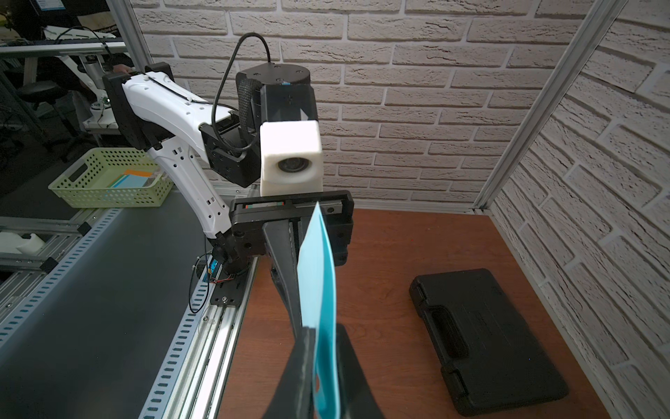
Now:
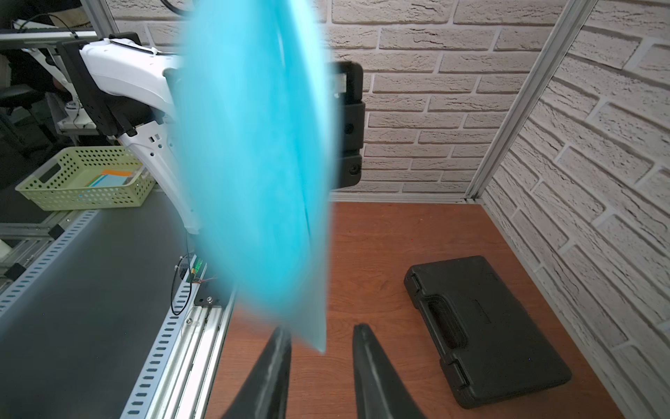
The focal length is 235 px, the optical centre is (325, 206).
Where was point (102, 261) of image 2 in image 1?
[126, 257]
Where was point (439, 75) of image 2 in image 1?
[451, 89]
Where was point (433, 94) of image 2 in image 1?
[445, 108]
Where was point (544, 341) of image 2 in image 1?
[543, 356]
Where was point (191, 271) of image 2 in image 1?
[207, 271]
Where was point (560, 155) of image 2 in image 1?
[570, 173]
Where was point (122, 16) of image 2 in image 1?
[150, 30]
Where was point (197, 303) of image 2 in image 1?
[213, 302]
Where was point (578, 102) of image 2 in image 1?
[589, 122]
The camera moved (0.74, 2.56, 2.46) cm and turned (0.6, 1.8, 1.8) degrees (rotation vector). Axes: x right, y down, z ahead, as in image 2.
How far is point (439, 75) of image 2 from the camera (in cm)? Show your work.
Same point in image 1: (451, 89)
Lens distortion: small, but non-square pixels can throw off triangulation
Estimated depth ≈ 59.9 cm
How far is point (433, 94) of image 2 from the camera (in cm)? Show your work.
Same point in image 1: (445, 108)
Lens distortion: small, but non-square pixels can throw off triangulation
Estimated depth ≈ 62.9 cm
